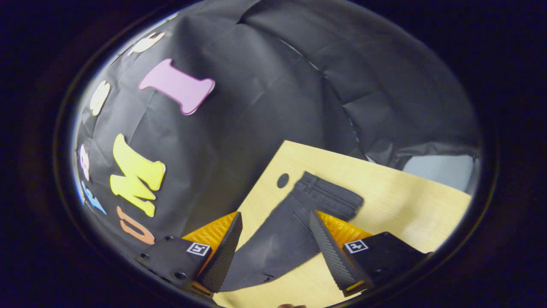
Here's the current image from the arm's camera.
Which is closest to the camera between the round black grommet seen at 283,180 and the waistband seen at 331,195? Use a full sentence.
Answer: From the camera's viewpoint, the closer of the round black grommet seen at 283,180 and the waistband seen at 331,195 is the waistband.
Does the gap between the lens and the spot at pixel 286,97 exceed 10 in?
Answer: yes
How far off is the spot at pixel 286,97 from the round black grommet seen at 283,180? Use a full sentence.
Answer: The segment joining the round black grommet seen at 283,180 and the spot at pixel 286,97 has a length of 15.6 in.
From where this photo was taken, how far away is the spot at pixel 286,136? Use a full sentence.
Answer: Seen from the camera, the spot at pixel 286,136 lies at a depth of 23.8 in.
